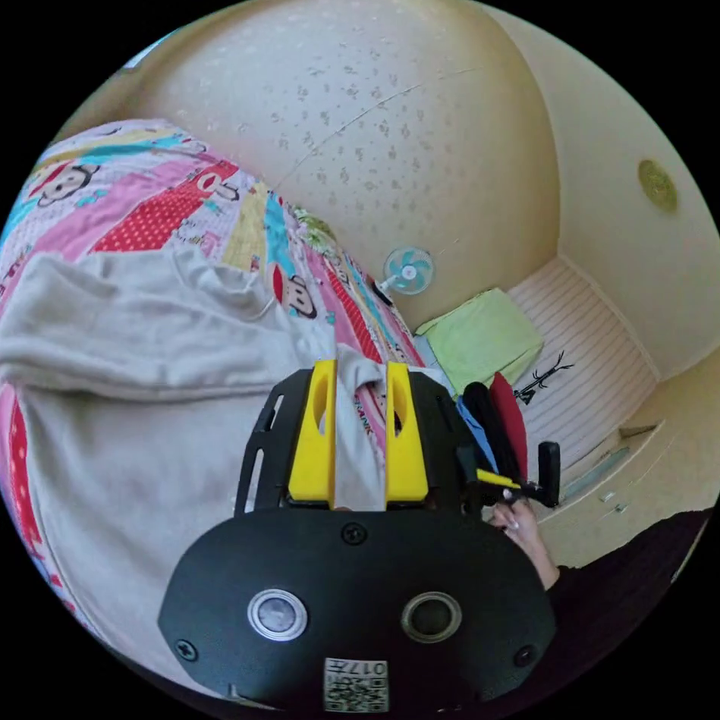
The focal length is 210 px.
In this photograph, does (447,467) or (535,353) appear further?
(535,353)

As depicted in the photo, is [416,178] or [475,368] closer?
[416,178]

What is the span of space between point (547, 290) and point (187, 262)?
325.2 centimetres

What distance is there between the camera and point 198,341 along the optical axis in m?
0.225

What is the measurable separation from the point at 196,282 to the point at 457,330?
2.243 meters

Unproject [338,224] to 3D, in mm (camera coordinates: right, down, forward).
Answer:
(-139, -865, 1220)

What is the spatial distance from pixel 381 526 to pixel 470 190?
195.8 centimetres

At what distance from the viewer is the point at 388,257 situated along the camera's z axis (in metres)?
1.377

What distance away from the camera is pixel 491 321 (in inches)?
79.71

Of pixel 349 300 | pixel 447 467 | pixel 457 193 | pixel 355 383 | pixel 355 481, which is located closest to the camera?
pixel 447 467

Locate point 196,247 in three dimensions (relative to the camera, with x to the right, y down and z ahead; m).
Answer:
(-0.301, -0.208, 0.295)

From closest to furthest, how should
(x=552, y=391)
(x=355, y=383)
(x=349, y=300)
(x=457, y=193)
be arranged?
(x=355, y=383), (x=349, y=300), (x=457, y=193), (x=552, y=391)

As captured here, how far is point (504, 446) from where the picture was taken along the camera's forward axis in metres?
0.423

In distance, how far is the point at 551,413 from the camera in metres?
1.705

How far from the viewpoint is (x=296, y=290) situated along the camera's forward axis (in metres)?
0.535

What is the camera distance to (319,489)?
0.061 m

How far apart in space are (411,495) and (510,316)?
2564 millimetres

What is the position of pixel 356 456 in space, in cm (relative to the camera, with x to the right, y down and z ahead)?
(-0.7, 16.4, 34.3)

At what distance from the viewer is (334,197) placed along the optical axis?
1.074 m

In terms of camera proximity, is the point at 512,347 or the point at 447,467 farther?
the point at 512,347

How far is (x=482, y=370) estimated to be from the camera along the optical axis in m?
1.885

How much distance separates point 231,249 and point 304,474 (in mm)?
499

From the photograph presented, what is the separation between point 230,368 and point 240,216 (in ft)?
1.759
